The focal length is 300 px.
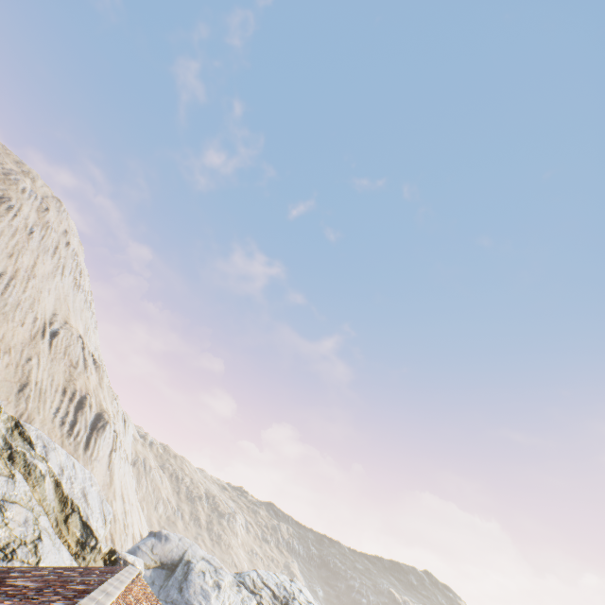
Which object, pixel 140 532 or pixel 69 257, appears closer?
pixel 140 532

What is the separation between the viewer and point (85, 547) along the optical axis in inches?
587

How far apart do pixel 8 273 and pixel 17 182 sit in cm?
2357

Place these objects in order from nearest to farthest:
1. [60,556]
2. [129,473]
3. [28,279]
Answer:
[60,556] < [28,279] < [129,473]

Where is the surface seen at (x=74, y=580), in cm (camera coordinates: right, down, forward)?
(-606, 739, 803)

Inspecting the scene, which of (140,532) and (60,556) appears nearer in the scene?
(60,556)

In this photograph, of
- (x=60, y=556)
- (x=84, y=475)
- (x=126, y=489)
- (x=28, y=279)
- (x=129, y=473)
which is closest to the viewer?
(x=60, y=556)

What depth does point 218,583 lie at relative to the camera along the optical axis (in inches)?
793

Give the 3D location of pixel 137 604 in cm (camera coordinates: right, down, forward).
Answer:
(-446, 817, 819)

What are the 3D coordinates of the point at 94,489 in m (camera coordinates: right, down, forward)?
(-12.24, 10.96, 17.77)

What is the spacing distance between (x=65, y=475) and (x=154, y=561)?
30.6ft

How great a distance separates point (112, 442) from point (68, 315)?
86.2ft

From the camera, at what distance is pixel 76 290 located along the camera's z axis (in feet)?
203

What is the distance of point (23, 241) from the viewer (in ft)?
155

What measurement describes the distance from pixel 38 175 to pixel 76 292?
28986 mm

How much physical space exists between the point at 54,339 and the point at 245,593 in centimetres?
4197

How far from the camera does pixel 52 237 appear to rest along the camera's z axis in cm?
5762

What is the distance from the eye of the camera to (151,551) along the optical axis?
20484 millimetres

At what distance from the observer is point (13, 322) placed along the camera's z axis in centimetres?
3788

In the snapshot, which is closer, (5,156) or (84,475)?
(84,475)

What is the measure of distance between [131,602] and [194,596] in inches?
564

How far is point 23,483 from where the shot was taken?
13.4m

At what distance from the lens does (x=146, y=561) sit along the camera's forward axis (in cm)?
1959
